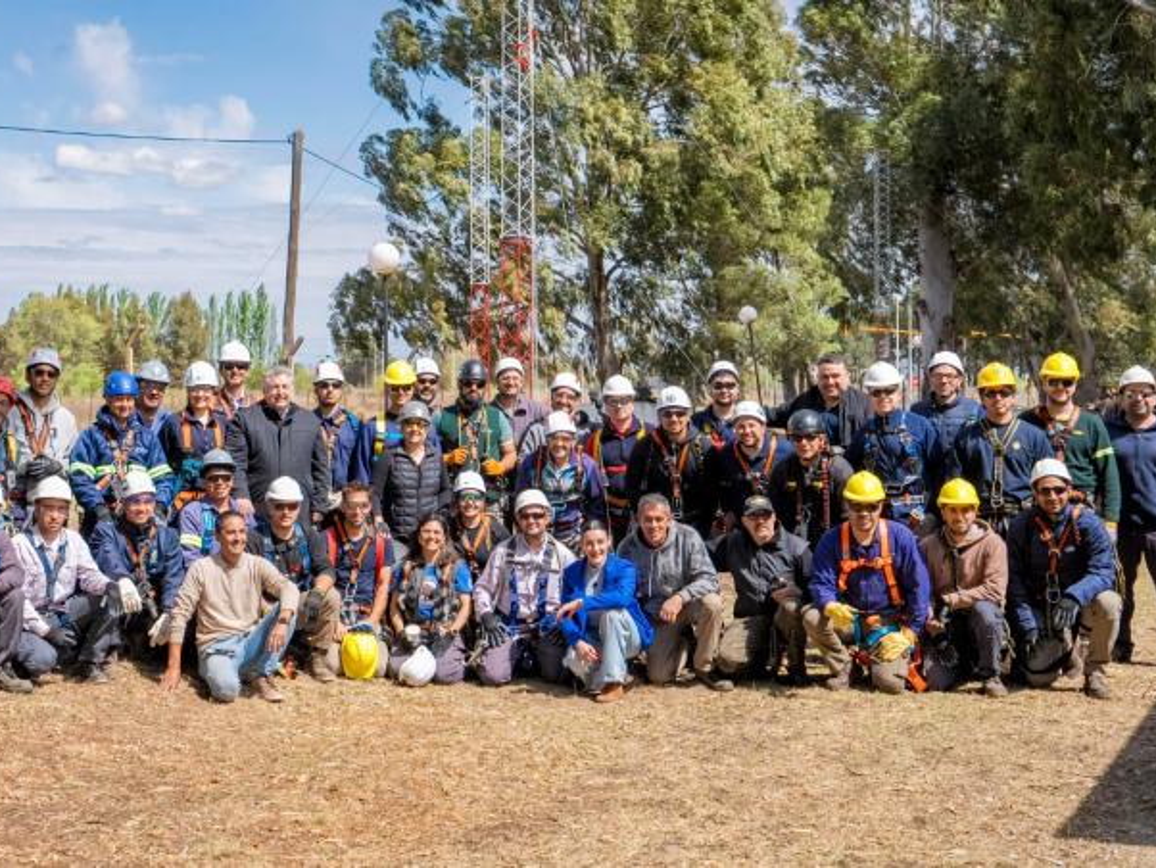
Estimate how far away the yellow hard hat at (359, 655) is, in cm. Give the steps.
Opposite edges: (361, 630), (361, 680)
Real span ≈ 32.0 cm
Span in pixels = 680 − 630 = 50 px
Focal length ≈ 1340 px
Depth = focal length × real span ÷ span in pixels = 1340 × 32.0 ÷ 50 = 857.6 cm
